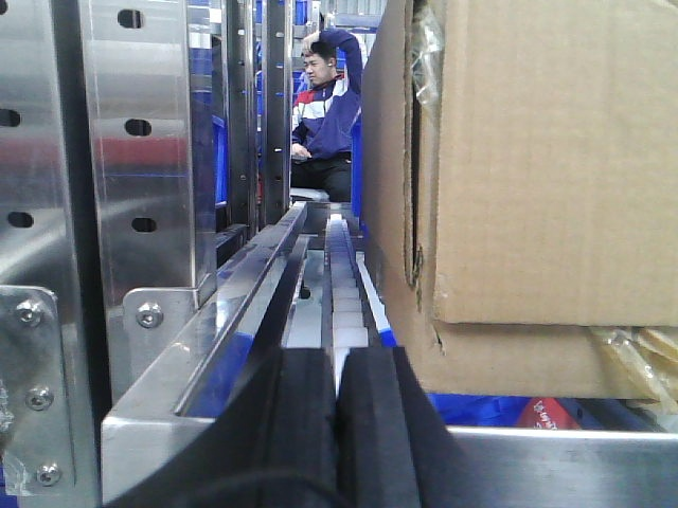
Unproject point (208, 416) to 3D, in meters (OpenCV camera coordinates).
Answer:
(-0.045, 0.070, 0.199)

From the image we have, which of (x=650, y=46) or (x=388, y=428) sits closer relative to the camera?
(x=388, y=428)

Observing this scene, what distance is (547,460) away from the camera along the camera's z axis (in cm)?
19.8

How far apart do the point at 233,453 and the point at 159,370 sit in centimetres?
16.4

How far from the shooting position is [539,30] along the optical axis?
0.21 metres

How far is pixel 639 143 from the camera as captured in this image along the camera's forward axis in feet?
0.72

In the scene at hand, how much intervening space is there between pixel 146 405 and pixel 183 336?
4.6 cm

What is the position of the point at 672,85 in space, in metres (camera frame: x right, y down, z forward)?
(0.142, -0.060, 0.216)

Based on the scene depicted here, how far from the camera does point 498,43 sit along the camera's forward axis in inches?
8.26

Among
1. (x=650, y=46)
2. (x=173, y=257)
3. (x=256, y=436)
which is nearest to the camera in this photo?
(x=256, y=436)

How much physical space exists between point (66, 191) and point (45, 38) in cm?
7.2

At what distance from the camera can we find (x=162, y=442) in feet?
0.58

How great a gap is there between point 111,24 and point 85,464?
229 mm

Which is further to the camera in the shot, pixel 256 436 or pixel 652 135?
pixel 652 135

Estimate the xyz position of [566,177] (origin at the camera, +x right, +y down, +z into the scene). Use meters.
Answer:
(0.101, -0.023, 0.221)

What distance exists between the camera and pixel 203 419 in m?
0.19

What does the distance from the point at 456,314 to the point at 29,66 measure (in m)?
0.23

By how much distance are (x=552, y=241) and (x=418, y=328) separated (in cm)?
7.2

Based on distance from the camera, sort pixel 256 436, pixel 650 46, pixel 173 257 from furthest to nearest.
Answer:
pixel 173 257
pixel 650 46
pixel 256 436

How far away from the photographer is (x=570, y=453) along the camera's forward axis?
20.1 centimetres

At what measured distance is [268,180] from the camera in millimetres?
963

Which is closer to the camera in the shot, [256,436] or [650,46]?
[256,436]

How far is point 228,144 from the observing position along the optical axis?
34.17 inches
